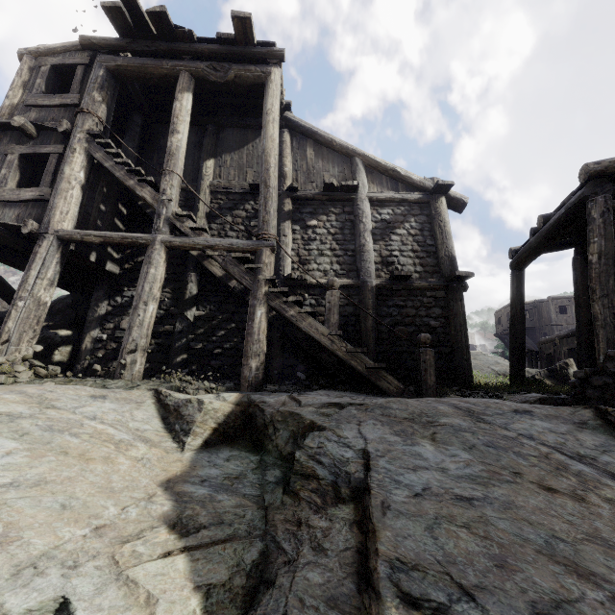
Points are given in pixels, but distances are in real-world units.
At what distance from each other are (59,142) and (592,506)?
37.1 feet

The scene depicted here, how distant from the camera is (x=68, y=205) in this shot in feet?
22.5

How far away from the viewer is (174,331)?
824cm

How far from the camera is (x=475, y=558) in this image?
206 centimetres

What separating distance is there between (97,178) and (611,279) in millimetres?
12066

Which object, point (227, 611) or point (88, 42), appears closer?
point (227, 611)

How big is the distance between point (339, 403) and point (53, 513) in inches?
121

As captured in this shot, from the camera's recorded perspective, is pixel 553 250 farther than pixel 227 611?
Yes

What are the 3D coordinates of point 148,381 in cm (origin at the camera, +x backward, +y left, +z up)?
(-557, 288, -135)

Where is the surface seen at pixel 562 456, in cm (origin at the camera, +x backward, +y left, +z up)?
(-288, -239, -140)

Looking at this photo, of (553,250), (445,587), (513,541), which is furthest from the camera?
(553,250)

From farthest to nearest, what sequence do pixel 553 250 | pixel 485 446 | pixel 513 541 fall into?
pixel 553 250, pixel 485 446, pixel 513 541

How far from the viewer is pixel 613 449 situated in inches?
117

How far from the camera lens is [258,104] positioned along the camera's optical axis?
9781 mm

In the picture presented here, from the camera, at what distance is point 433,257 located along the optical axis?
9.06m

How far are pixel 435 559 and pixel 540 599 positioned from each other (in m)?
0.57

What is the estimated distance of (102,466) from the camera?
3010 mm

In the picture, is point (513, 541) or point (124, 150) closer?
point (513, 541)

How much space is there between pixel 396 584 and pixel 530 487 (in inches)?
56.2

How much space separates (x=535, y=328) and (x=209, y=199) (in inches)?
1447

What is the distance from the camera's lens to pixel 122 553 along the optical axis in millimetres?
2307

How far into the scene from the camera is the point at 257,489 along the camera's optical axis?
351cm

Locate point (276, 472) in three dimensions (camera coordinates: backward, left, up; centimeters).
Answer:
(-370, 38, -198)
